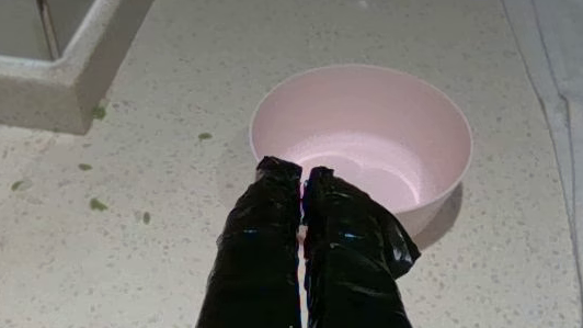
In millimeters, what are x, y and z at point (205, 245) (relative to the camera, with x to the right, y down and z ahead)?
(-47, 44, 384)

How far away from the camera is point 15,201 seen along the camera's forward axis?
1.316 feet

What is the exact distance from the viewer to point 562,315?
1.178ft

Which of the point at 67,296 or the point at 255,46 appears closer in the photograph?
the point at 67,296

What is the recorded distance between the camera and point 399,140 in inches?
17.55

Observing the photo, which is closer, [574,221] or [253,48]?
[574,221]

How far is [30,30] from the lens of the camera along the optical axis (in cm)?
41.2

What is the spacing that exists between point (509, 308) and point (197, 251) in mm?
162

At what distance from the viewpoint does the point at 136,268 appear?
37.2 centimetres

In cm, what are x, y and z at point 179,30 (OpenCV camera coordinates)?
(-8.2, -9.5, 52.0)

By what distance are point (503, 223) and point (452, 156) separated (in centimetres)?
5.0

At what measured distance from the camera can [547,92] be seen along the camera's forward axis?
1.560ft

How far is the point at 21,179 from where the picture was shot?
0.412 m

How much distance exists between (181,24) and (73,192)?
17.1 cm

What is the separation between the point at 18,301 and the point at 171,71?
197 millimetres

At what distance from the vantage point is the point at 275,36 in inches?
20.38

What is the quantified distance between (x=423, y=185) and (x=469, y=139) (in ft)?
0.120

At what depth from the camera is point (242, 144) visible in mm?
439

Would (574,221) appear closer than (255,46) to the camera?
Yes

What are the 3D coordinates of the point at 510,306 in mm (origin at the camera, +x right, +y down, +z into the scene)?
(109, 72, 362)

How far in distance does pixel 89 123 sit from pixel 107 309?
0.455 feet
